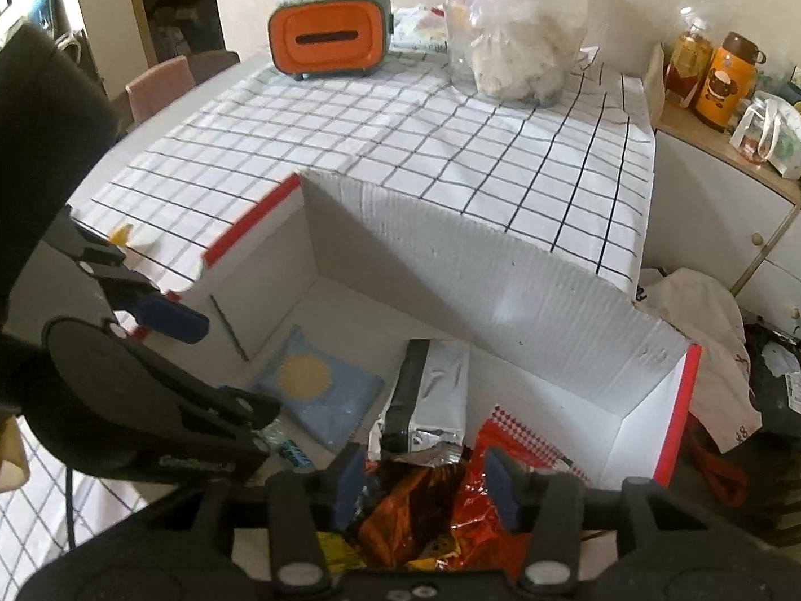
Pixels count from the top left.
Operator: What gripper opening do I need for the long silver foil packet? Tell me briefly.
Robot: Approximately 44 millimetres.
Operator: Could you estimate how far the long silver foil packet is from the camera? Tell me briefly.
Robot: Somewhere near 216 millimetres.
